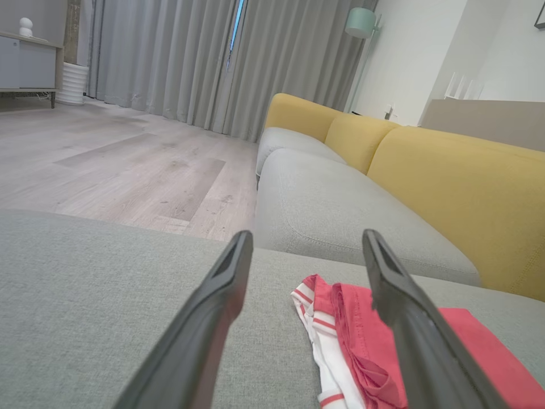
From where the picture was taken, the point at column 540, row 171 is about 624 millimetres away.
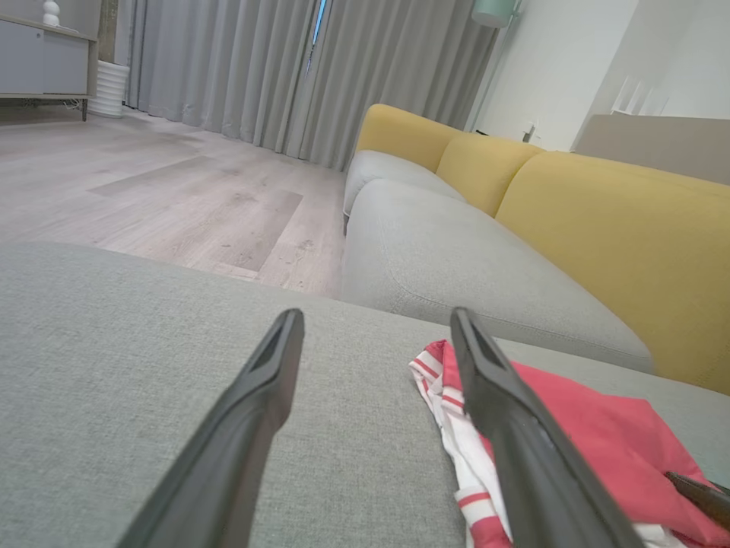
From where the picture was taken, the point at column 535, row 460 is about 60 millimetres away.
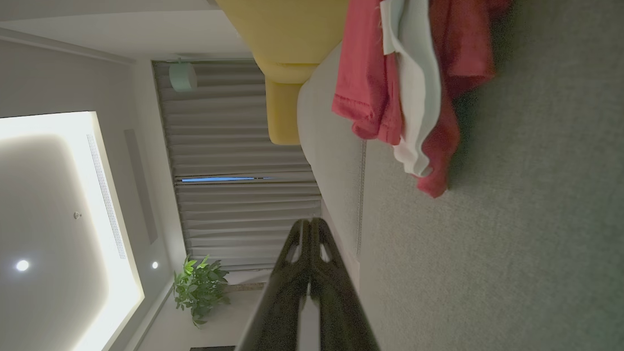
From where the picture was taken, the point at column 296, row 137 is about 2881 millimetres away.
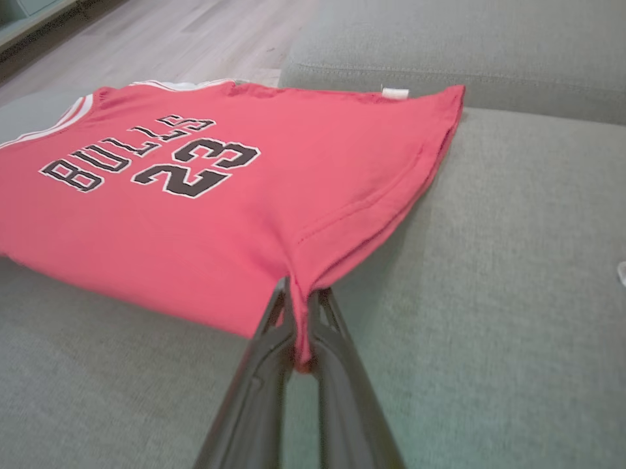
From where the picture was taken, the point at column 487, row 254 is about 196 millimetres away.
